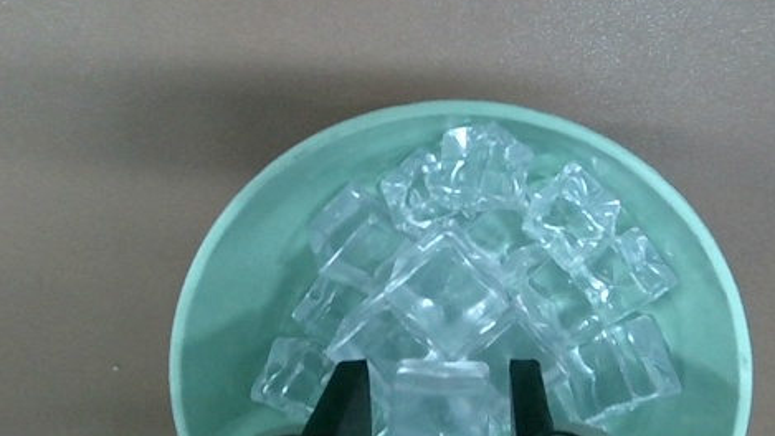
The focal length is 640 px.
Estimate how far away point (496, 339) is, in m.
0.172
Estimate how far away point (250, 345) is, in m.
0.170
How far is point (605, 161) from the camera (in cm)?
14.8
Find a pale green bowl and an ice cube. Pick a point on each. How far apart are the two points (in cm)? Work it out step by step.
Pale green bowl: pixel (250, 271), depth ≈ 16.3 cm
Ice cube: pixel (478, 175), depth ≈ 16.5 cm
Offset across the image ≈ 6.3 cm
Depth offset = 16.5 − 16.3 = 0.2 cm
Distance = √(offset across the image² + depth offset²) = √(6.3² + 0.2²) = 6.3 cm
